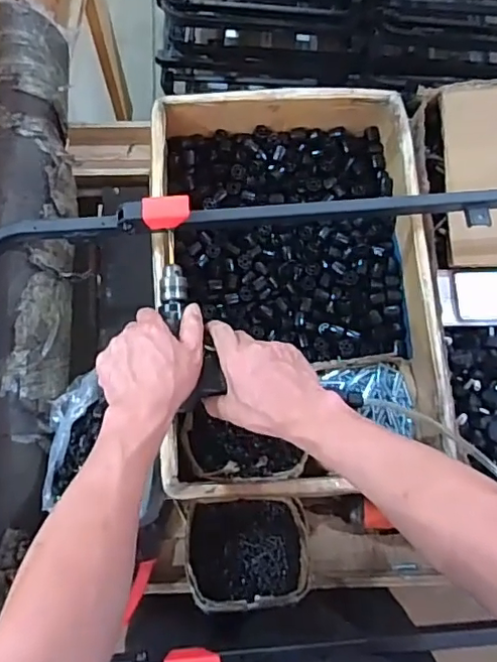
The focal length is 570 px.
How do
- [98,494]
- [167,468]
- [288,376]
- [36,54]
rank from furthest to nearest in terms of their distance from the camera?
[36,54] > [167,468] > [288,376] > [98,494]

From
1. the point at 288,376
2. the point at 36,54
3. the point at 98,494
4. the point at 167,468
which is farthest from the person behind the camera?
the point at 36,54

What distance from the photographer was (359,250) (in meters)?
0.82

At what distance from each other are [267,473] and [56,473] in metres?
0.27

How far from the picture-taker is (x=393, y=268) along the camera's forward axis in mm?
815

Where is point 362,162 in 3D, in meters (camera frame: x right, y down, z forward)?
(0.168, -0.253, 0.840)

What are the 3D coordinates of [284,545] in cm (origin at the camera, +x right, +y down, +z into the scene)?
(4.8, 29.0, 80.0)

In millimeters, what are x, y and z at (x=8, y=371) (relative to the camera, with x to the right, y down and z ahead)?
(-284, 46, 663)

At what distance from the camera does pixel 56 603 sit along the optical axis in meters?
0.43

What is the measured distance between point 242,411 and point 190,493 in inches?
5.00

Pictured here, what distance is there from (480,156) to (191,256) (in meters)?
0.44

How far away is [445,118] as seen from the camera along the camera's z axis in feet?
2.69

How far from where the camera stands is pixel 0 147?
28.34 inches

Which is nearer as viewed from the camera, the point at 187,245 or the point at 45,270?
the point at 45,270

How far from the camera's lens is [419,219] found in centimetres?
73.8

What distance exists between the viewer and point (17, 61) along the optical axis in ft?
2.46

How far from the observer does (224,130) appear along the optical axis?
0.83 metres

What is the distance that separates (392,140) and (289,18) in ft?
2.64

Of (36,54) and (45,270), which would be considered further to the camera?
(36,54)

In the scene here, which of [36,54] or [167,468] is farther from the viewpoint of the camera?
[36,54]

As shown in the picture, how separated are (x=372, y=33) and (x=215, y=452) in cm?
113.7

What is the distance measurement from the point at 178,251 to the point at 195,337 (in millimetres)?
232

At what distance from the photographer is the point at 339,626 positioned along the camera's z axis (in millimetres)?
724
